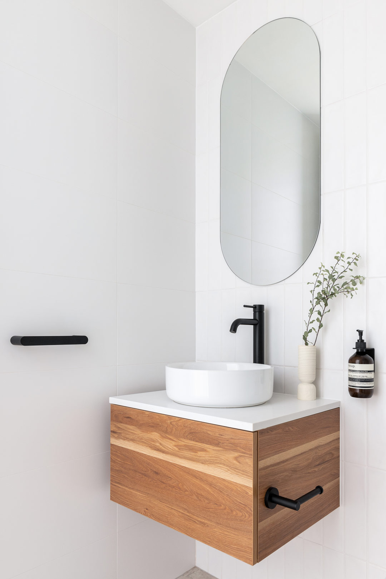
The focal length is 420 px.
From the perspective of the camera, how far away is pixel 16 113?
1.23 m

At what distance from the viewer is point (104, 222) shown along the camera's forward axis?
147 cm

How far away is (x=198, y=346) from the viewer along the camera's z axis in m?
1.82

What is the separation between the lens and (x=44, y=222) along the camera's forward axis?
4.23 ft

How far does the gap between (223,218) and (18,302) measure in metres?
0.90

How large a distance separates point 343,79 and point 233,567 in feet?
5.96

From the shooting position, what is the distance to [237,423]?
3.34 ft

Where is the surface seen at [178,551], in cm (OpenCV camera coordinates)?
(-6, 105, 167)

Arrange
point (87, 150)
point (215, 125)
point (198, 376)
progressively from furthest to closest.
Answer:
point (215, 125), point (87, 150), point (198, 376)

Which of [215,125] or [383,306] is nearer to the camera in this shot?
[383,306]

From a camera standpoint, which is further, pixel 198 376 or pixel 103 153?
pixel 103 153

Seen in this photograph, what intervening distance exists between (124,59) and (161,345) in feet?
3.62

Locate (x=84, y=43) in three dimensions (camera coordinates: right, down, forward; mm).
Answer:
(-371, -844, 1434)

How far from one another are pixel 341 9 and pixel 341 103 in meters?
0.32

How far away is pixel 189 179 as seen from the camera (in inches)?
72.6

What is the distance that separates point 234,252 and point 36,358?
2.82 ft

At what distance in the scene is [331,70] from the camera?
1.43 m

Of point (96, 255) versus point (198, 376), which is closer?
point (198, 376)

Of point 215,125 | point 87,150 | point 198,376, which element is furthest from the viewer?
point 215,125

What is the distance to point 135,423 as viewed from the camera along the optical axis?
1294 millimetres

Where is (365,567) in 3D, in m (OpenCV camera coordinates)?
(0.52, 0.84, 1.26)

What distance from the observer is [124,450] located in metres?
1.33

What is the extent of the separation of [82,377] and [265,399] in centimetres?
60
